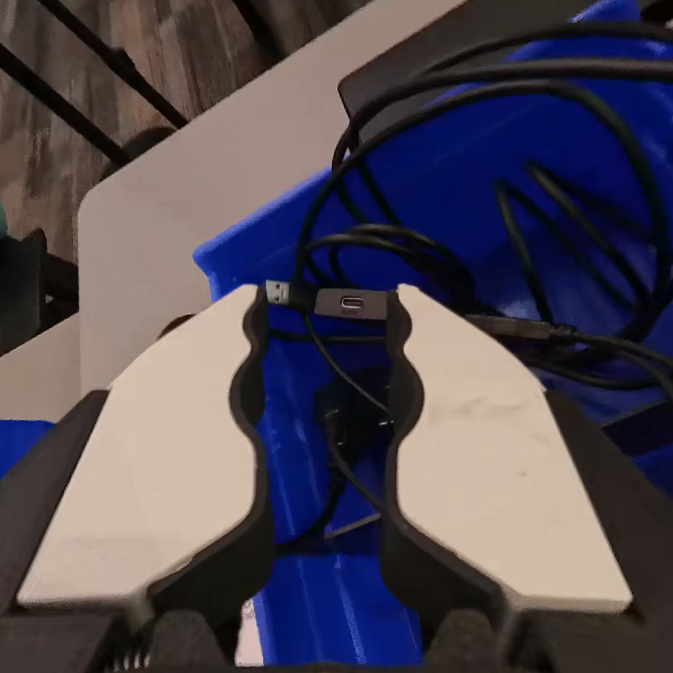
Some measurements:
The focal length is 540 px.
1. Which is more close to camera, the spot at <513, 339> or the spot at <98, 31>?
spot at <513, 339>
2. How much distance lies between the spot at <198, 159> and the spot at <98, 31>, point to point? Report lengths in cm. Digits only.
257.0
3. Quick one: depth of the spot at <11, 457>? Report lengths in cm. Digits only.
47.0
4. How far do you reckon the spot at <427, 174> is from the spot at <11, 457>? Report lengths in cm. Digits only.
43.4
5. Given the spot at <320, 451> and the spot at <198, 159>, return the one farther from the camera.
spot at <198, 159>
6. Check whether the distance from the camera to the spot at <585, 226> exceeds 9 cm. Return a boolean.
true
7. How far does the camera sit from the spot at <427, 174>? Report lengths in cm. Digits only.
25.3
